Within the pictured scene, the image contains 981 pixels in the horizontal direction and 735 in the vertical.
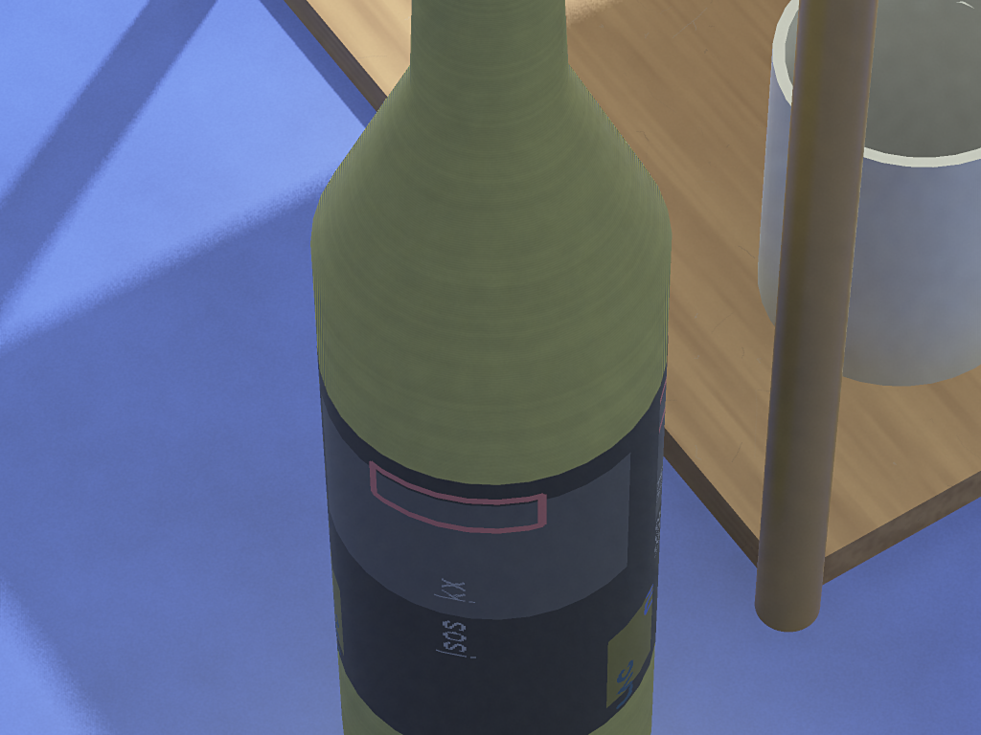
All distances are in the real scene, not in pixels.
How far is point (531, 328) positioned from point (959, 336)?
0.771ft

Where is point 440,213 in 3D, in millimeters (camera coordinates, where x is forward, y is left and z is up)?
(863, 10, 31)

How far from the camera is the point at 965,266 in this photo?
3.475 ft

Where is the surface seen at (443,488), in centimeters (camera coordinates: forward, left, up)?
(91.2, 1.0, -2.6)

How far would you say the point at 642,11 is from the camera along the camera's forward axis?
3.845 ft

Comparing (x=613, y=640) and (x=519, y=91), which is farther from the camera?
(x=613, y=640)

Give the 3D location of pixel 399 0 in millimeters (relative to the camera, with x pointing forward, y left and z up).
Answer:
(1175, 25, 100)

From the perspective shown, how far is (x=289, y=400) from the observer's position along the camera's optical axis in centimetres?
110.9

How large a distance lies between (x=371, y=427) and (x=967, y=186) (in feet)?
0.640

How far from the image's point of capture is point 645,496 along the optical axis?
3.103 feet

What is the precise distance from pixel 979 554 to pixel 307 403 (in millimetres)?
177

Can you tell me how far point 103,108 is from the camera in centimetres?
116.9

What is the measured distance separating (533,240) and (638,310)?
0.114ft

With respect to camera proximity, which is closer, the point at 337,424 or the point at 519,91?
the point at 519,91

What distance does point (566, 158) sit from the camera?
33.92 inches

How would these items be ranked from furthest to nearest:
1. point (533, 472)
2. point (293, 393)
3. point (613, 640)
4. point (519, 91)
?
point (293, 393), point (613, 640), point (533, 472), point (519, 91)

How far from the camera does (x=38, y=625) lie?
3.503ft

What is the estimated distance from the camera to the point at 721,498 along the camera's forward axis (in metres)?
1.075

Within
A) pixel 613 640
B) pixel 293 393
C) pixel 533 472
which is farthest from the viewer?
pixel 293 393

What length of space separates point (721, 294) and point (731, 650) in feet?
0.337

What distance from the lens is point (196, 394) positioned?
1.110 m

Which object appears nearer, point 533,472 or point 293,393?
point 533,472

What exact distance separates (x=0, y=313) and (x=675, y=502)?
0.610ft
